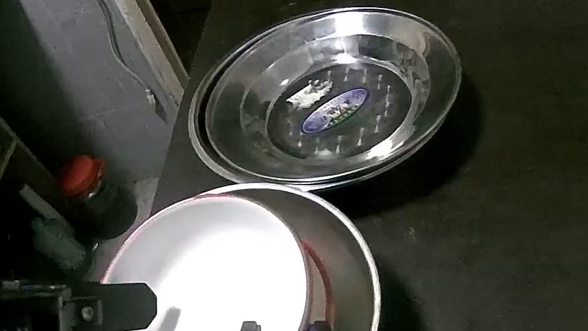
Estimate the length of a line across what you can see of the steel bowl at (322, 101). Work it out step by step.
Real span ≈ 16.9 cm
Edges: (189, 136), (460, 64)
Span in pixels = √((460 − 189)² + (136 − 64)²) = 280 px
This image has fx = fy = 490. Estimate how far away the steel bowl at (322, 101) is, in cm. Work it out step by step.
Distance from the camera = focal length × real span / span in pixels = 490 × 16.9 / 280 = 29.6 cm
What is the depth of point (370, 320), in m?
0.169
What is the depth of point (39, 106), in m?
1.217
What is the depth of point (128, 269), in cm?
18.8
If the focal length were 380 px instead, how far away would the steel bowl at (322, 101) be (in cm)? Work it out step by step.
Distance from the camera = focal length × real span / span in pixels = 380 × 16.9 / 280 = 22.9 cm
